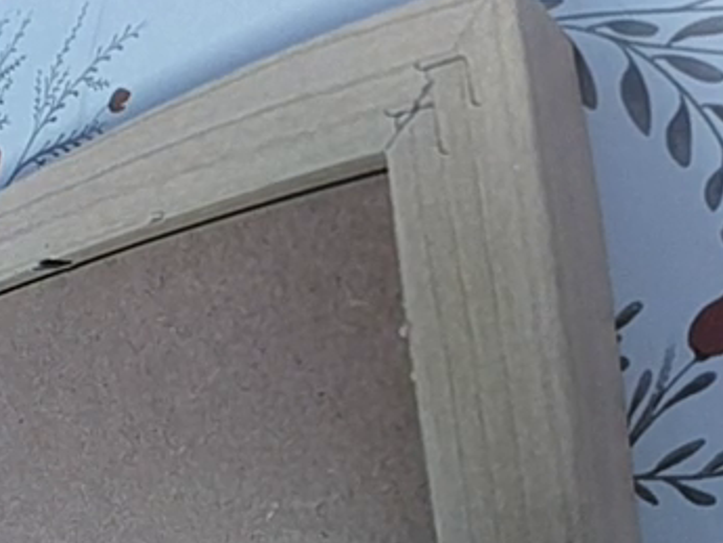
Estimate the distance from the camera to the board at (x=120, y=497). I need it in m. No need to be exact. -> about 0.12 metres
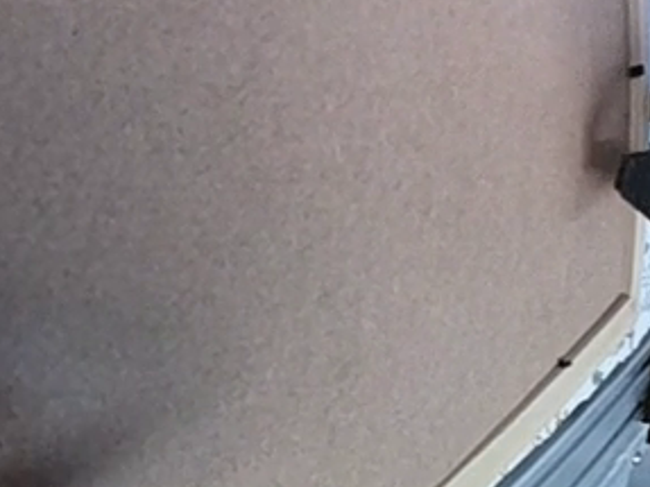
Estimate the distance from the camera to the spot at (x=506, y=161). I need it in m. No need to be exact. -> about 0.22 metres
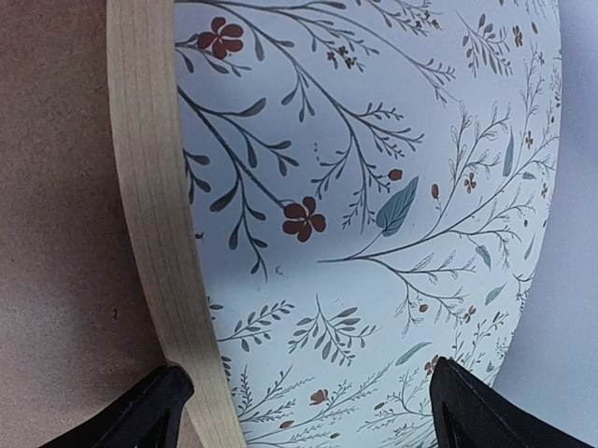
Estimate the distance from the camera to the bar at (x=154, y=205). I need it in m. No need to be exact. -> about 0.08 metres
